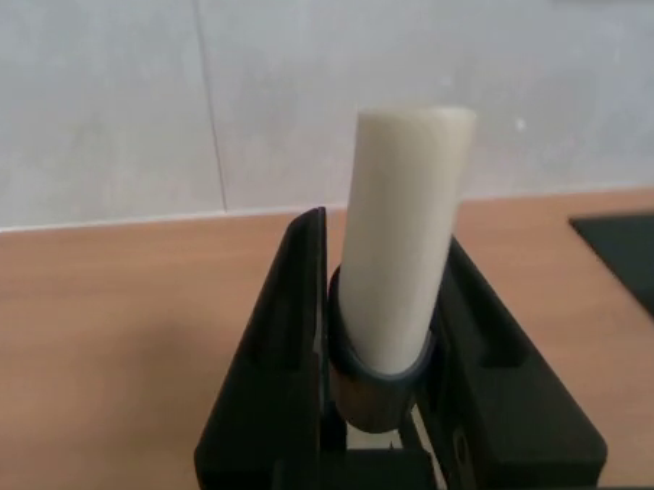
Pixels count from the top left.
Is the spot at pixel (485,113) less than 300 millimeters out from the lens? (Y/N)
N
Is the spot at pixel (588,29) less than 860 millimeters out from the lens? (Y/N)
Y
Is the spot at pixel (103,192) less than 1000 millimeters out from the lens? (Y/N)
Y
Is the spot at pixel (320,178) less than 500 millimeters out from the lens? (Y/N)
N
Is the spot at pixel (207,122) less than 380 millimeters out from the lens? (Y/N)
N
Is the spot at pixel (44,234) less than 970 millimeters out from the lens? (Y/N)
Y
